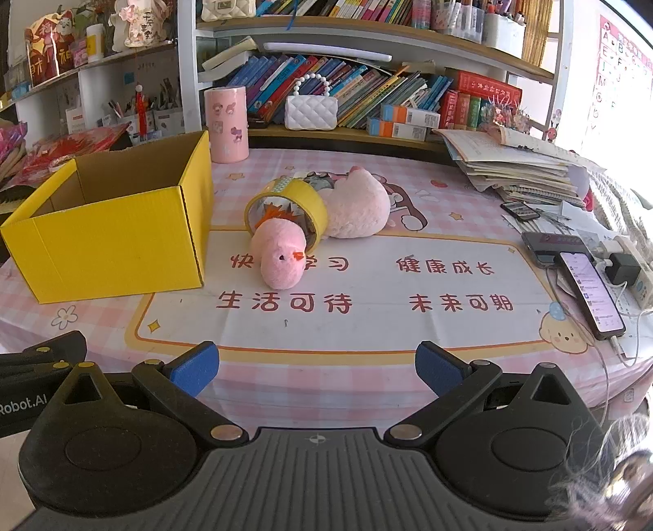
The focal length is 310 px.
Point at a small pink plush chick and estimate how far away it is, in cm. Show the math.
Position in the image: (277, 246)
Edges: (276, 288), (279, 218)
Span in pixels = √((279 - 276)² + (288 - 218)²) = 70 px
Physical span ≈ 7.2 cm
Distance = focal length × physical span / span in pixels = 310 × 7.2 / 70 = 31.9 cm
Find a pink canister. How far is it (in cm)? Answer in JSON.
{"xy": [225, 104], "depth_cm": 51.9}
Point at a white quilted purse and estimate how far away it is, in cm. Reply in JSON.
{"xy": [309, 113], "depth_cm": 64.6}
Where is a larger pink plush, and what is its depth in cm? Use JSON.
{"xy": [359, 201], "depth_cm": 35.2}
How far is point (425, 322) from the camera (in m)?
0.289
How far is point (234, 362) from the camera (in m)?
0.244
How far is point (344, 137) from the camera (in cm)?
67.8
